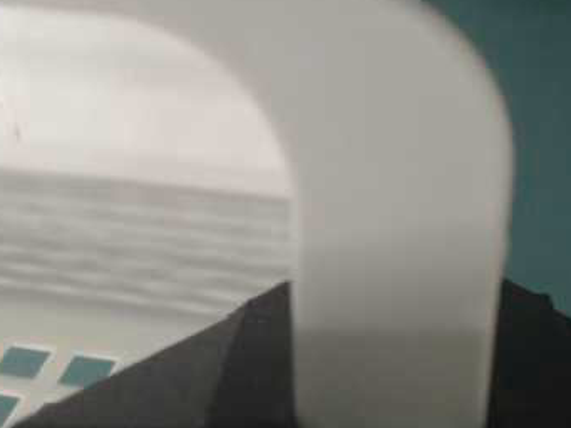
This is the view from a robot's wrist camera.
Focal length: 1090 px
How far back from the lens is the surface at [198, 266]?
In this image, the depth of the surface at [198, 266] is roughly 243 mm.
Give an estimate of the distance between the surface at [176, 310] and the surface at [54, 261].
The real-world distance between the surface at [176, 310] and the surface at [54, 261] is approximately 30 mm.
Please identify which of the surface at [94, 341] and the surface at [330, 101] is nearest the camera.
Comparing the surface at [94, 341] and the surface at [330, 101], the smaller distance from the camera belongs to the surface at [330, 101].
